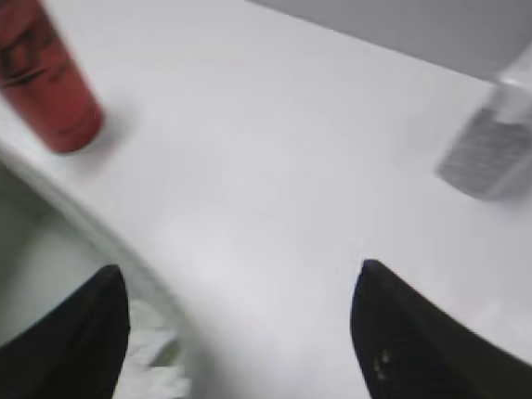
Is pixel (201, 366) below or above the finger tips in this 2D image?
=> below
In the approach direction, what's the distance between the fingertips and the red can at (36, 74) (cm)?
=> 17 centimetres
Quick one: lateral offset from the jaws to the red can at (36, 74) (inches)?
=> left: 4 inches
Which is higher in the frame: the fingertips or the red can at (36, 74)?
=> the red can at (36, 74)
